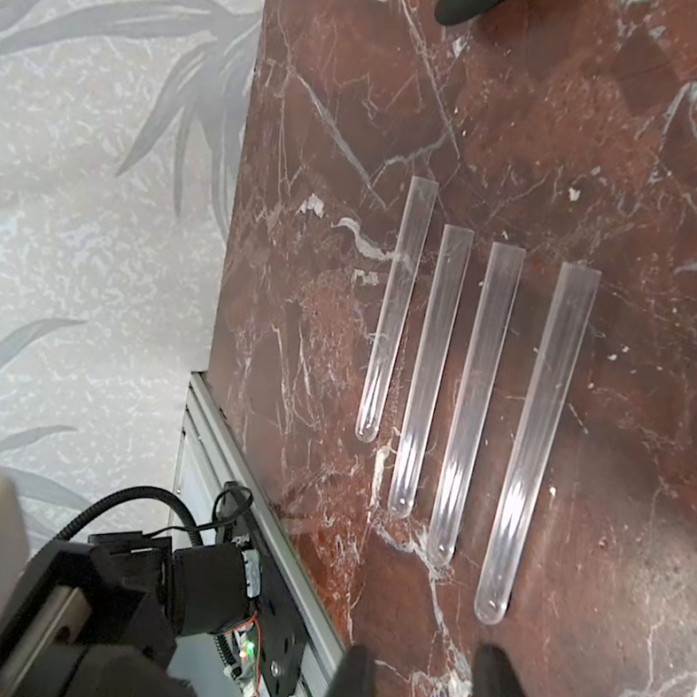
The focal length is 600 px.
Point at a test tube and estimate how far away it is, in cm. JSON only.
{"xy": [577, 282], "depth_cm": 23.1}
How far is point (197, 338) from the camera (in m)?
0.734
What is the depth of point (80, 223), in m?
0.637
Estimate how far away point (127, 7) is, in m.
0.597
